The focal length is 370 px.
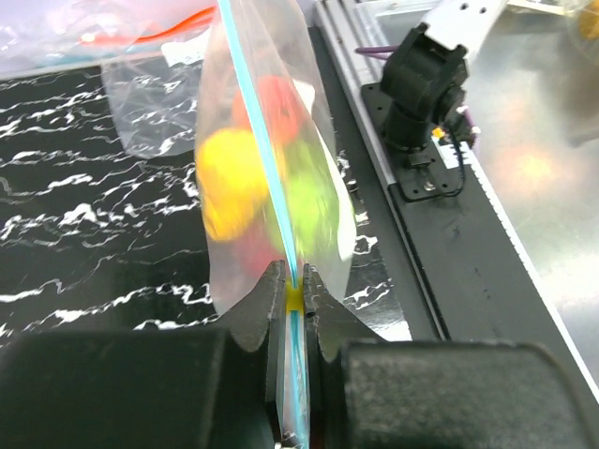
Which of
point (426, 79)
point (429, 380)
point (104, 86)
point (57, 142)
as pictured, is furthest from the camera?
point (104, 86)

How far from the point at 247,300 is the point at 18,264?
0.443 meters

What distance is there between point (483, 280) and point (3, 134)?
650mm

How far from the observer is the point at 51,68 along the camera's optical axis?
0.553 meters

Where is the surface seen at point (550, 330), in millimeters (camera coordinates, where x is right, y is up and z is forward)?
(275, -116, 392)

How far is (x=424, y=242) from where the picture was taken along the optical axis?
437 millimetres

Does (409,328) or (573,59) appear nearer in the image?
(409,328)

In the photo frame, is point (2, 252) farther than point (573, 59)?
No

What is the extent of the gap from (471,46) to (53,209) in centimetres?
50.7

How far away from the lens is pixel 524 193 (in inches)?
18.49

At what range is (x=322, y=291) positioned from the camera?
11.4 centimetres

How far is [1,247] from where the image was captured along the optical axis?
42.7cm

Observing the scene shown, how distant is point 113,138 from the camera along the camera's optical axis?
49.9cm

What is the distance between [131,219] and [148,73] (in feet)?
0.800

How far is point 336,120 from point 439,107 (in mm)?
167

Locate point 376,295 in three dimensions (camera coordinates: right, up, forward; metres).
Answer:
(0.087, -0.080, 0.410)

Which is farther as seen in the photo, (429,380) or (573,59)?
(573,59)

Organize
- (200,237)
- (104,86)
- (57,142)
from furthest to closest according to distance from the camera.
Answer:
1. (104,86)
2. (57,142)
3. (200,237)

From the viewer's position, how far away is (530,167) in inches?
19.20

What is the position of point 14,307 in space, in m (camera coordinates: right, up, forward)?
(-0.312, -0.091, 0.396)

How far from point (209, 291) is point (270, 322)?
33.3cm

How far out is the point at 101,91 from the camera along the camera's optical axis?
21.09 inches

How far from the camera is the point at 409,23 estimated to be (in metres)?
0.614
